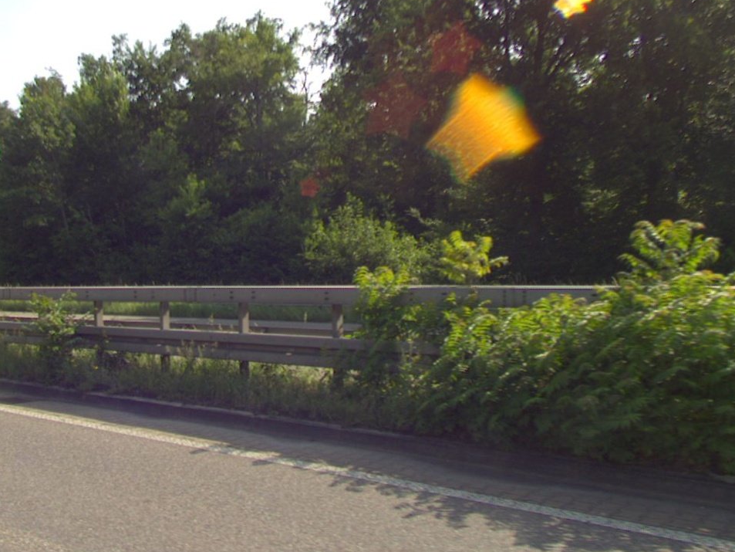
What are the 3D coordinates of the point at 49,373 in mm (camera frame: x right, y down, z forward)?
(-4111, 1240, 9456)

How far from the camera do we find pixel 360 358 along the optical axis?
7.91m

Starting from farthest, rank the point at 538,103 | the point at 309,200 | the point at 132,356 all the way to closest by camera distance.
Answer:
the point at 309,200 > the point at 538,103 > the point at 132,356

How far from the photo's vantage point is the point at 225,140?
184ft

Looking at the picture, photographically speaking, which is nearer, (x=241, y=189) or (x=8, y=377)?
(x=8, y=377)

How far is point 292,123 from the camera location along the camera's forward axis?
47612 mm

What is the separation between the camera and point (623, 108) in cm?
2864

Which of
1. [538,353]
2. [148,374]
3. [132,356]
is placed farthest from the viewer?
[132,356]

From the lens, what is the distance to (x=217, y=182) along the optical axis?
1741 inches

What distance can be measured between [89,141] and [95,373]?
1708 inches

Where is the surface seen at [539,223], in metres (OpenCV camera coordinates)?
(7.08, -2.21, 35.07)

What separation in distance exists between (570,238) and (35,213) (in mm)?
31372

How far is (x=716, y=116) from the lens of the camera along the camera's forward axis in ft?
107

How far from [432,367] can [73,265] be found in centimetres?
4409

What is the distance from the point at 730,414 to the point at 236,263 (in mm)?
36695

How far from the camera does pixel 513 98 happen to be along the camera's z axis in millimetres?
29168

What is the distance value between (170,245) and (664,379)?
1522 inches

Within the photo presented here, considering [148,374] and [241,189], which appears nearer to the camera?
[148,374]

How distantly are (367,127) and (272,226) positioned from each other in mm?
13299

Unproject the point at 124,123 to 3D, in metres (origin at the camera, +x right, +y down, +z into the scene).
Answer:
(-15.80, -9.75, 48.31)

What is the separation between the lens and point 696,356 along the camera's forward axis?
5.87 meters

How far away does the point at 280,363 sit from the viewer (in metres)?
8.31

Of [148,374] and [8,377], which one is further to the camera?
[8,377]
